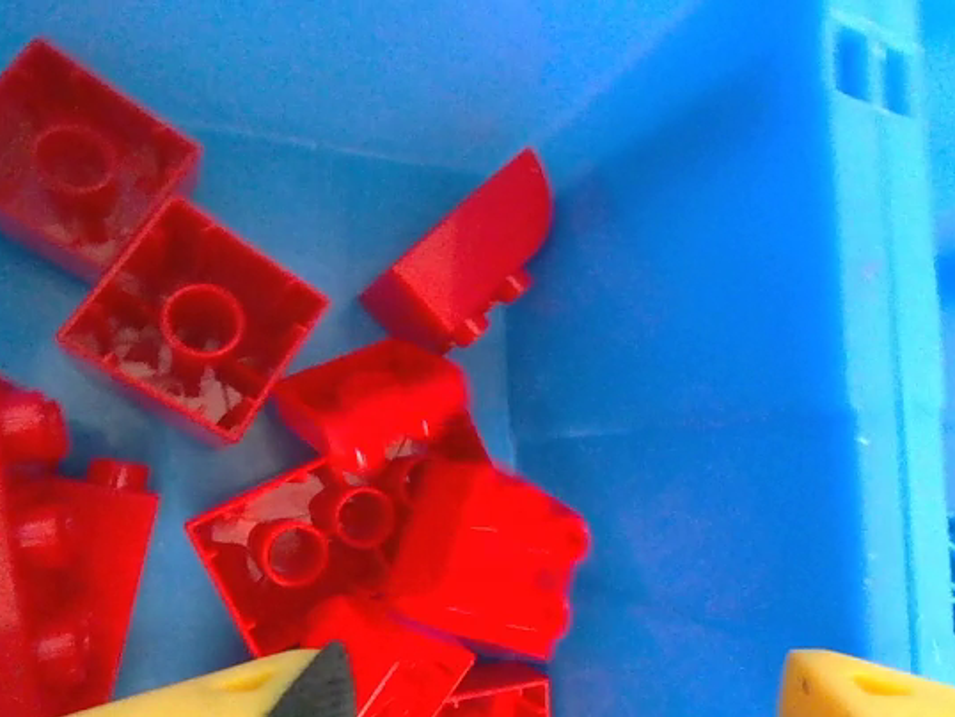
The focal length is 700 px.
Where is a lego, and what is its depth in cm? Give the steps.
Position in the image: (73, 167)
Edge pixels: (19, 239), (118, 92)
Span in pixels = sqrt((118 - 19)^2 + (239 - 92)^2) = 177 px
Actual span ≈ 3.4 cm
Distance = focal length * actual span / span in pixels = 700 * 3.4 / 177 = 13.4 cm
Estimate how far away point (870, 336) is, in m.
0.101
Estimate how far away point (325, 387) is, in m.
0.142
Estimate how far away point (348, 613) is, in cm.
13.3
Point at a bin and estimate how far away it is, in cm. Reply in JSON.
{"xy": [712, 373], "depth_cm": 12.4}
